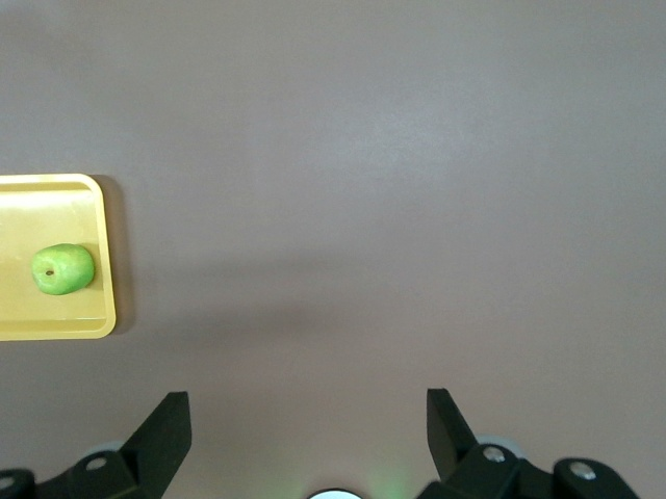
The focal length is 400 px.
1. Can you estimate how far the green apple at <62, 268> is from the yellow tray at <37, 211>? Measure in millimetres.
126 millimeters
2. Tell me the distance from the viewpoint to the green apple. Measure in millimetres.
597 millimeters
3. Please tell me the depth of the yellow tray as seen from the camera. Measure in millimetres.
644 millimeters
